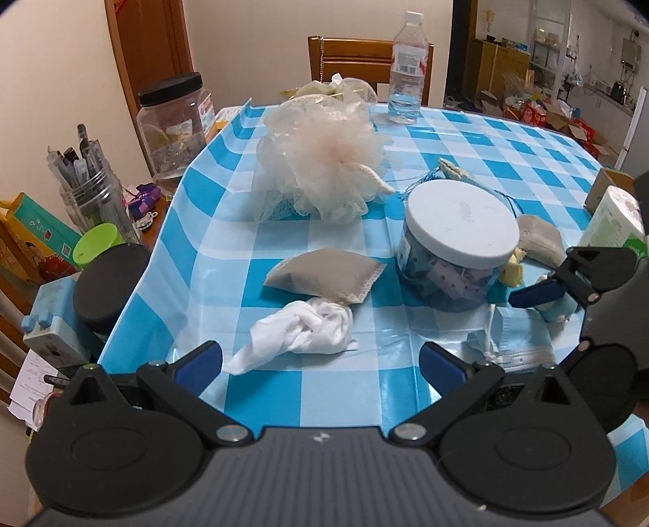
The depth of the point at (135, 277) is 17 centimeters.
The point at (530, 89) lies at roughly 260 centimeters from the camera.
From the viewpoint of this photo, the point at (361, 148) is 28 centimeters away.
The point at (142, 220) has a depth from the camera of 33 centimeters.
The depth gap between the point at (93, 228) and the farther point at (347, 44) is 51 centimeters.
